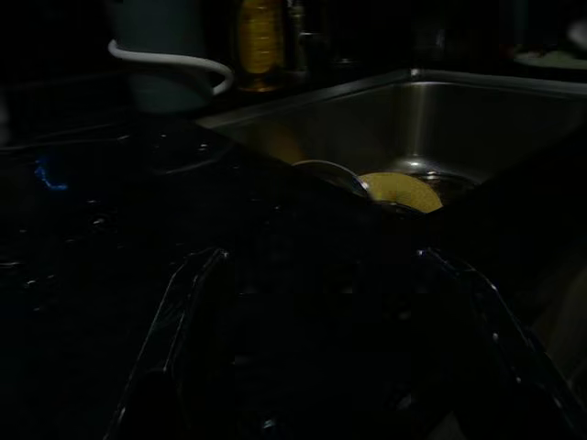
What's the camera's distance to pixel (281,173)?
29.6 centimetres.
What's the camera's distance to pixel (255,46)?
56.8 centimetres.
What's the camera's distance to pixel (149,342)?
7.0 centimetres.
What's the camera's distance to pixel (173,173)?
31.2 centimetres.
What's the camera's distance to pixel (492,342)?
7.1 centimetres.
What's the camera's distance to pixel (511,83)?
61.7 centimetres.
